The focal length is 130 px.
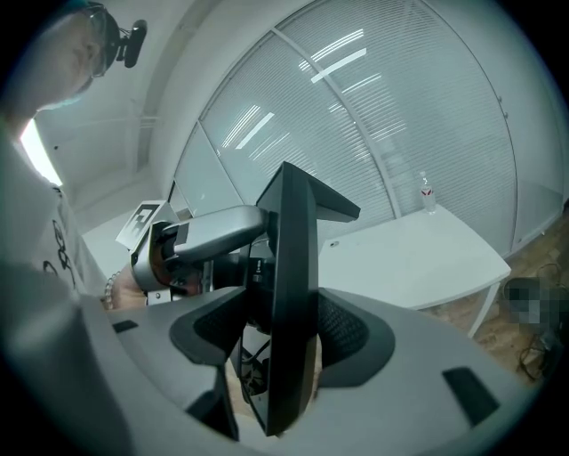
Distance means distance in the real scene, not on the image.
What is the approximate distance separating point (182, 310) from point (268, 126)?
1144 mm

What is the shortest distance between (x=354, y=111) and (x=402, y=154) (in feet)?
1.247

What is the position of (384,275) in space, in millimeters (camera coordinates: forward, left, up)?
(478, -427, -217)

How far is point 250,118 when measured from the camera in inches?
35.60

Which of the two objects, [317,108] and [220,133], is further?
[220,133]

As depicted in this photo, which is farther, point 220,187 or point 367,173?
point 220,187

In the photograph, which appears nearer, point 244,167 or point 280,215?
point 280,215

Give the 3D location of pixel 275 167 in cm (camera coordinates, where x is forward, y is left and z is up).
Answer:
(101.0, 7.5, 44.9)

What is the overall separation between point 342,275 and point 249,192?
1040 mm

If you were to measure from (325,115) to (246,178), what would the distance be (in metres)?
0.821

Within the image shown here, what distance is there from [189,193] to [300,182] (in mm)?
2241

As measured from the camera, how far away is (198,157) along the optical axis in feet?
4.431

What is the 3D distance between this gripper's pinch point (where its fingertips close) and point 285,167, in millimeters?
104

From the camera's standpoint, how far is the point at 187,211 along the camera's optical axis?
7.413 feet

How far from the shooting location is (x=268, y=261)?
0.332 ft

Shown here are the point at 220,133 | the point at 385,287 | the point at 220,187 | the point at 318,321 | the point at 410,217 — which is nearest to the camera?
the point at 318,321

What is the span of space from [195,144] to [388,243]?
6.768 feet

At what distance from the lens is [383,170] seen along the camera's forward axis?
2.191 ft

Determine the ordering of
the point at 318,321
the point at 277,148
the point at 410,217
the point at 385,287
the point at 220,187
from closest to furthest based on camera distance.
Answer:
the point at 318,321, the point at 385,287, the point at 410,217, the point at 277,148, the point at 220,187

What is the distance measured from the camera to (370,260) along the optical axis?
1.973 ft

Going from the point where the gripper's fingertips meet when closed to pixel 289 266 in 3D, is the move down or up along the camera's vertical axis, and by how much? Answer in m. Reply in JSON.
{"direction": "up", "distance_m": 0.023}

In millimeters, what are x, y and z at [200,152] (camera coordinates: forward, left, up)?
(1306, 981, 840)

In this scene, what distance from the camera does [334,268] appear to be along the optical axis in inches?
27.43

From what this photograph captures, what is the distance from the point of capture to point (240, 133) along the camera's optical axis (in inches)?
39.22

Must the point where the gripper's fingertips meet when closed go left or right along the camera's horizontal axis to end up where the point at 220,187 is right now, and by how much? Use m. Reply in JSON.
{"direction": "left", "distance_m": 0.716}

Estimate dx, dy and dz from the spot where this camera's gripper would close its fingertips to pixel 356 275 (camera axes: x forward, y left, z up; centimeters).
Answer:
(46.1, -34.8, -18.6)

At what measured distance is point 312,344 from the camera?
8.6 cm
